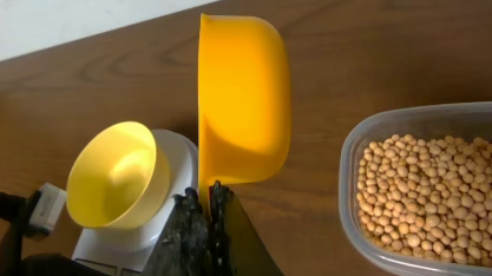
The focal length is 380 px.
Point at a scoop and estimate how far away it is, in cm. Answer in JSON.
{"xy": [244, 86], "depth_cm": 10.1}
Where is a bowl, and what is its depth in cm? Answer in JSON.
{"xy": [119, 177], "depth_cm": 44.1}
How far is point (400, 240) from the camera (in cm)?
25.3
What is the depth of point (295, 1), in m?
0.536
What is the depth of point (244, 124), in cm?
9.9
